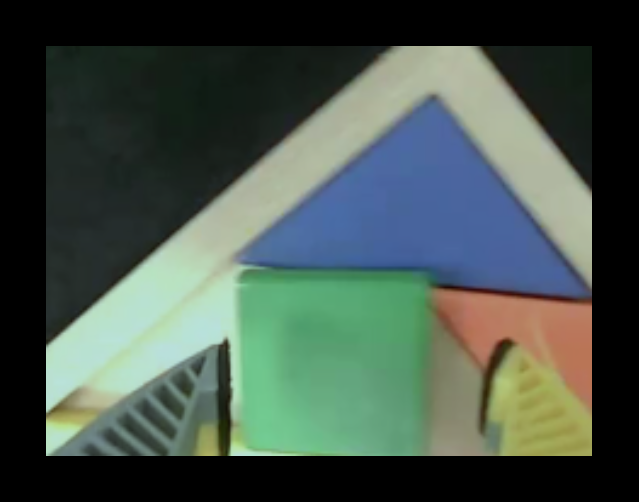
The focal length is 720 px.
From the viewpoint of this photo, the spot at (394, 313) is 5.4 inches away.
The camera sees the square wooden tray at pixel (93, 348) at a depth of 5.7 inches.
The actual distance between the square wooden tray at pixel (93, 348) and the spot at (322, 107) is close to 2.6 inches.
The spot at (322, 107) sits 5.5 inches from the camera.
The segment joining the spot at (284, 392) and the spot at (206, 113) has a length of 2.2 inches.
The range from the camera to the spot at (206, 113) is 5.5 inches.
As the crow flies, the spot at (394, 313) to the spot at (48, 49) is 3.3 inches.
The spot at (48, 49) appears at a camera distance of 5.4 inches.
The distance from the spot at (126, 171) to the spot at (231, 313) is 1.4 inches.
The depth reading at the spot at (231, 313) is 5.8 inches.
